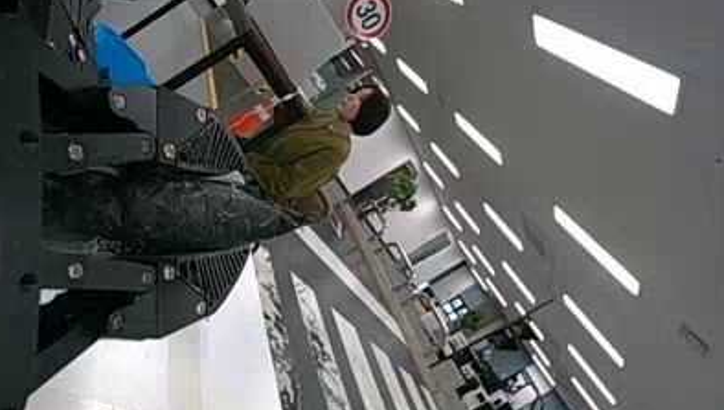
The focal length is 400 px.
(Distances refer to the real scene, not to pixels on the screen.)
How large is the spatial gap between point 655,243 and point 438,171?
5.271 m

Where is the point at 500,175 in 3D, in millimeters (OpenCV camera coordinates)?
(2085, -442, 5926)

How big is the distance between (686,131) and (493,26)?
7.289 feet

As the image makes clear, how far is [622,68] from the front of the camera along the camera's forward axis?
249.2 cm

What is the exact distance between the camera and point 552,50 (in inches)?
122.33

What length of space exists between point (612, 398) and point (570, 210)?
4.373 metres

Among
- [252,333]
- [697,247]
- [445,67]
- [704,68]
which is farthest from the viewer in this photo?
[445,67]

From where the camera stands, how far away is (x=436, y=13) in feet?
16.984

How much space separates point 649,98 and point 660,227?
1.222 m

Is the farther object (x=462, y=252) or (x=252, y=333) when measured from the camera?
(x=462, y=252)

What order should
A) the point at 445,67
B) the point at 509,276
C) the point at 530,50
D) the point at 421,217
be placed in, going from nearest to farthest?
the point at 530,50
the point at 445,67
the point at 509,276
the point at 421,217

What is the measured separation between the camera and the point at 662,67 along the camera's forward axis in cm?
226.1

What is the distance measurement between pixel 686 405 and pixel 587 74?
401.5 centimetres

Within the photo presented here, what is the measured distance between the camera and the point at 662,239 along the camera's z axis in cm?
312.6

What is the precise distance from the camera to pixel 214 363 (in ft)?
1.594

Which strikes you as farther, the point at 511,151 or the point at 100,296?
the point at 511,151

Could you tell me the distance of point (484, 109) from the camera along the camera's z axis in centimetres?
526.2

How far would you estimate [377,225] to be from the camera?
25.761 feet

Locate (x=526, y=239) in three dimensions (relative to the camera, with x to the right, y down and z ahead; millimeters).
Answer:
(2680, 570, 6393)

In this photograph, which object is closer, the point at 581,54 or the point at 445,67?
the point at 581,54

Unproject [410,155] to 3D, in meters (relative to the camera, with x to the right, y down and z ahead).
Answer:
(1.028, -1.041, 8.377)

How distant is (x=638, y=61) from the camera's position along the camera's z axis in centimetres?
236.3

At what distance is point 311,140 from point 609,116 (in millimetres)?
2484
